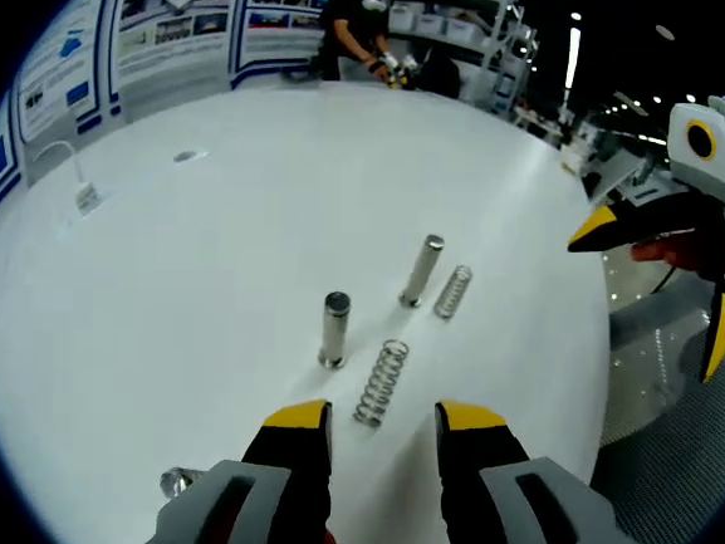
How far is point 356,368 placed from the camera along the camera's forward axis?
5.97 inches

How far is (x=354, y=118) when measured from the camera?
1.732 ft

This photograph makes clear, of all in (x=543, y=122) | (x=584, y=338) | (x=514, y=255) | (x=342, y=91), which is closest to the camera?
(x=584, y=338)

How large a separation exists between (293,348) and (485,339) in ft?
0.445

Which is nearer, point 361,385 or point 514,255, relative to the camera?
point 361,385

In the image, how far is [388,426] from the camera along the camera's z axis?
0.424 feet

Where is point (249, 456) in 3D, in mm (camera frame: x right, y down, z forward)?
(-36, 56, 62)

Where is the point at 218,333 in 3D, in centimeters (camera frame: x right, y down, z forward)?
(-9.4, 3.9, 15.1)

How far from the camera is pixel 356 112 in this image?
58.2cm

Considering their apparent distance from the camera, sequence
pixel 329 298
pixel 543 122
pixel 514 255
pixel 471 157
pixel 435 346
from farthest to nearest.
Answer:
pixel 543 122 > pixel 471 157 > pixel 514 255 > pixel 435 346 > pixel 329 298

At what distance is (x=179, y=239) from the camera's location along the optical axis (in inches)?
7.92

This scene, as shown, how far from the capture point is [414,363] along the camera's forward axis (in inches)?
6.27

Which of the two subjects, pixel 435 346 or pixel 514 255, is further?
pixel 514 255

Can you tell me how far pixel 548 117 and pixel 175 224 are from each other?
6.705 meters

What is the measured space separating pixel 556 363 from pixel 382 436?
156 millimetres

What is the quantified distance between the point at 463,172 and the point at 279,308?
36.9 centimetres

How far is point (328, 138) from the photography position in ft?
1.327

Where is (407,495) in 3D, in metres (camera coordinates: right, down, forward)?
(0.022, 0.116, 0.101)

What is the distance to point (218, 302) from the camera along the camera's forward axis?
167mm

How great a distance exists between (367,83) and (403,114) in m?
0.753

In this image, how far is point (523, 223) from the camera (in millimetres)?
319

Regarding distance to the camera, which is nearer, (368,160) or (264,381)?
(264,381)

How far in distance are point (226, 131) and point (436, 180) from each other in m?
0.387
